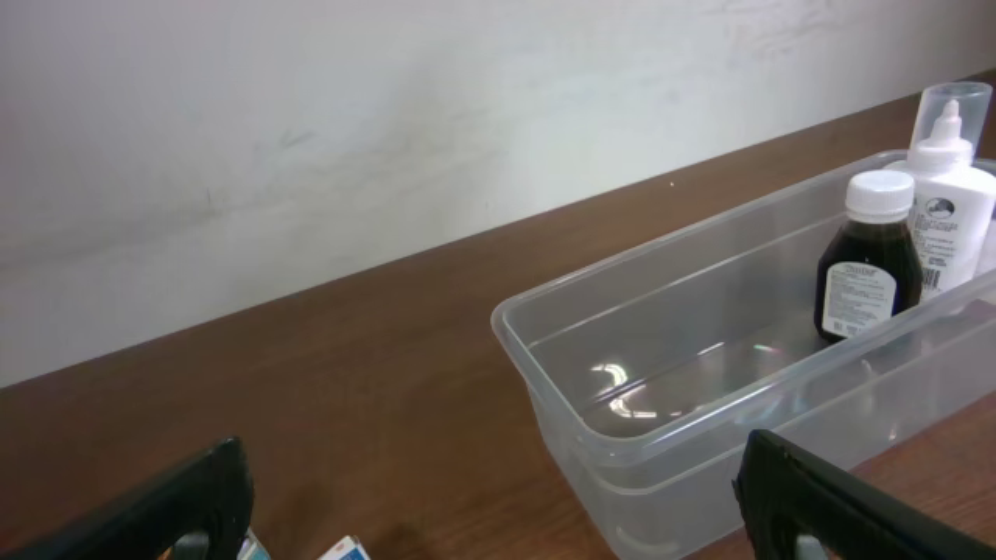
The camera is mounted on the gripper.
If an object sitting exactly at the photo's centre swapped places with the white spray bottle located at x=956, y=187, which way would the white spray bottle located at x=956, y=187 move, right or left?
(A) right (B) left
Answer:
(B) left
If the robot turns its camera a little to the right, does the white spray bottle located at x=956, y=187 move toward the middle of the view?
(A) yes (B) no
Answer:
(A) yes
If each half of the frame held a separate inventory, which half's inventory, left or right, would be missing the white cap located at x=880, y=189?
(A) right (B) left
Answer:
(B) left
